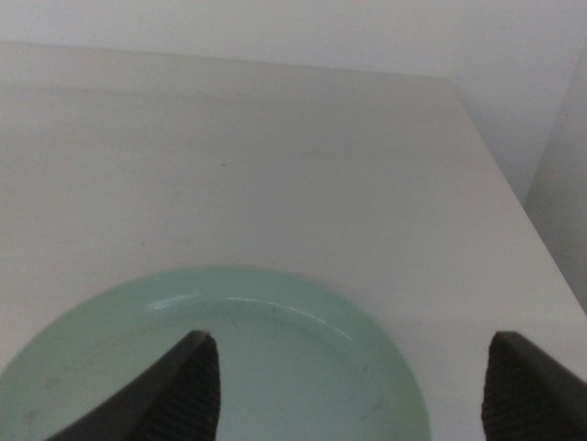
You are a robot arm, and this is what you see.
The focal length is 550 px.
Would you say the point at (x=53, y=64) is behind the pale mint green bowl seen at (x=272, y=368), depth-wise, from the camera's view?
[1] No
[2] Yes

2

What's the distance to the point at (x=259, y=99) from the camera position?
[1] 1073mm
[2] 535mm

2

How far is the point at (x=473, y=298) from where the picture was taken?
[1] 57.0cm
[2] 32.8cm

2

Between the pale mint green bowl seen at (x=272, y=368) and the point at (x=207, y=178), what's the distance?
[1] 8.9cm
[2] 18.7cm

2

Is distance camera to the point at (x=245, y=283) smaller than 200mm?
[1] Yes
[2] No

2

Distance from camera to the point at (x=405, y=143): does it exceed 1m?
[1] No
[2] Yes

1

